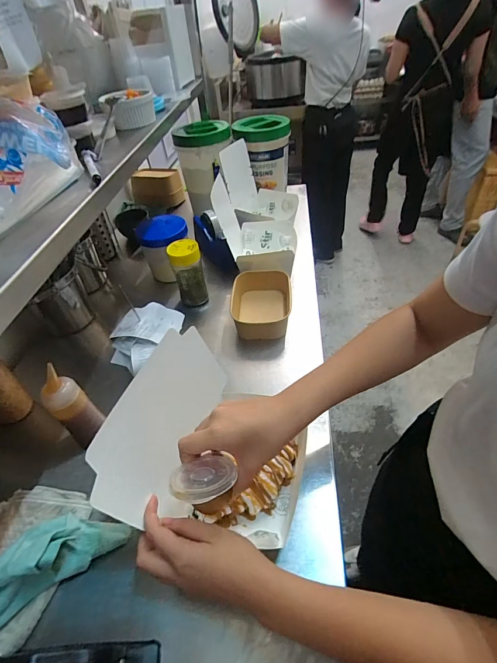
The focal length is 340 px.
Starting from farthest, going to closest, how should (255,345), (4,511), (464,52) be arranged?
(464,52)
(255,345)
(4,511)

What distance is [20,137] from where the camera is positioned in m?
0.33

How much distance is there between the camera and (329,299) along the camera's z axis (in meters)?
1.96

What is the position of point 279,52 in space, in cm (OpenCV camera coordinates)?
(16.2, -147.7, 177.5)

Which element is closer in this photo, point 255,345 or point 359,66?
point 255,345

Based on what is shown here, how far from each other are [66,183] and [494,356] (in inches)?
20.15

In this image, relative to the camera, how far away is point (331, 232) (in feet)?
7.04

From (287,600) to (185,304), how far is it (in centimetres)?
56.2

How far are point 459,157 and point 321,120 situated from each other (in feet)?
2.73

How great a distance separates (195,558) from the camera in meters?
0.33

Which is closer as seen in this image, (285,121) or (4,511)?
(4,511)

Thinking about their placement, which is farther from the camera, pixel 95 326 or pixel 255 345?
pixel 95 326

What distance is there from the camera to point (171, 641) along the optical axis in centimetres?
35.4

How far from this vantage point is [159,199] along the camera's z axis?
1086 millimetres

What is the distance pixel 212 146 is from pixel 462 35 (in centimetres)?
150.2

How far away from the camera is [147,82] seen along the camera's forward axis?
2.458 ft

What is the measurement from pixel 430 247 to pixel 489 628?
210.4 centimetres

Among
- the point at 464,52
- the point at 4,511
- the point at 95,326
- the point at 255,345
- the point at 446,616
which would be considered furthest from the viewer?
the point at 464,52

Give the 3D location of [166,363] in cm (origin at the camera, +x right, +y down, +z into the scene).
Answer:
(-10.2, 4.0, 41.6)

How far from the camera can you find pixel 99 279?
2.713ft

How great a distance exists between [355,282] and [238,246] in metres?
1.32

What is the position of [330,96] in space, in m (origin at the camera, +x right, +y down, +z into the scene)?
(0.404, -1.156, 1.652)

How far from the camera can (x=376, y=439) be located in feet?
4.36
